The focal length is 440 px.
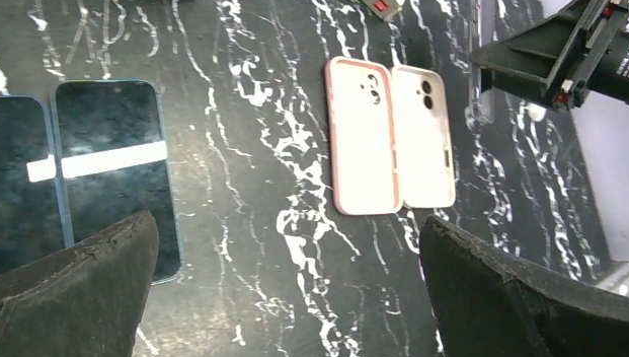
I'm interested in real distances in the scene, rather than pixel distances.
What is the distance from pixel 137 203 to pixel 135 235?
0.192m

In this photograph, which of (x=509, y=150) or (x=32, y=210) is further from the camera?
(x=509, y=150)

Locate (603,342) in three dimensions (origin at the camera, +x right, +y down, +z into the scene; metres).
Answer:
(0.041, 0.023, 0.064)

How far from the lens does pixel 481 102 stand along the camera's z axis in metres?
0.478

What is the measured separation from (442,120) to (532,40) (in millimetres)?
126

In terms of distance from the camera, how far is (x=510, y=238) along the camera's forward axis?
546 millimetres

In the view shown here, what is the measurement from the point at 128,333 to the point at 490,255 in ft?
0.325

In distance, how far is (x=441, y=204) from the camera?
18.88 inches

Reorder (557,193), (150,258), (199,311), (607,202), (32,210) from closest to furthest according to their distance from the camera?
(150,258) < (32,210) < (199,311) < (557,193) < (607,202)

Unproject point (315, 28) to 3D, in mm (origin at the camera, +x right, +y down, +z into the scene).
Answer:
(1, -145, 422)

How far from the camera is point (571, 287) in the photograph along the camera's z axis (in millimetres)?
88

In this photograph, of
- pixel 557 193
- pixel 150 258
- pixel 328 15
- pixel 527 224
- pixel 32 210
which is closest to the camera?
pixel 150 258

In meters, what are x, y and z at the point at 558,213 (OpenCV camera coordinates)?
(0.334, 0.048, 0.613)

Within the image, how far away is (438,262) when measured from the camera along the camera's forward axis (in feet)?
0.435

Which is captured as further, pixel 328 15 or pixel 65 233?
pixel 328 15

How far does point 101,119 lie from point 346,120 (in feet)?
0.718

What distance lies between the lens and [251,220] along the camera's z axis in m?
0.356

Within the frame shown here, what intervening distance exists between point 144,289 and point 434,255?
0.091 metres

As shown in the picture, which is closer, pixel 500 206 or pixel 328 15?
pixel 328 15

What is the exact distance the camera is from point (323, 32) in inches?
16.79

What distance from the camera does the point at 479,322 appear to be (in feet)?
0.342

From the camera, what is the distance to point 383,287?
42.2cm

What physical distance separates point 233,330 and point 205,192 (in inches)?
4.24
